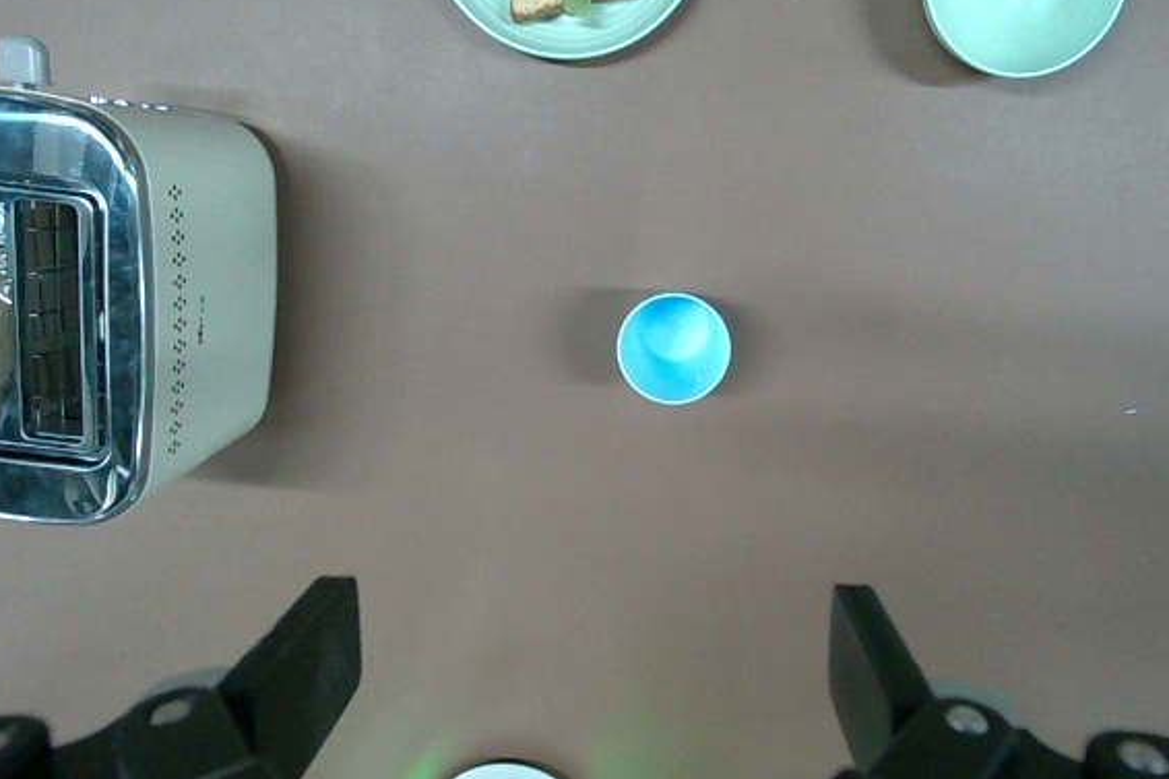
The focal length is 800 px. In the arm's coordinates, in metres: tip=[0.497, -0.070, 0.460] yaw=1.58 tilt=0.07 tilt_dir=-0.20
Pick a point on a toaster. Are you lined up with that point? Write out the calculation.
Toaster: at (129, 232)
Going straight down, the gripper lands at: (641, 317)
Gap right in the image ≈ -0.282 m
Gap up in the image ≈ 0.076 m
Image right, in the arm's axes = (cos(yaw), sin(yaw)) = (cos(1.58), sin(1.58)) = (-0.009, 1.000)
Image up, in the arm's axes = (-sin(yaw), cos(yaw)) = (-1.000, -0.009)
Move = gap right × image right + gap up × image up = -0.282 × (-0.009, 1.000) + 0.076 × (-1.000, -0.009) = (-0.073, -0.283) m
Target = tip + move = (0.497, -0.070) + (-0.073, -0.283) = (0.424, -0.353) m
Distance to move = √((-0.073)² + (-0.283)²) = 0.292 m
Lined up (within 0.02 m)? 0.292 ≥ 0.02, so no
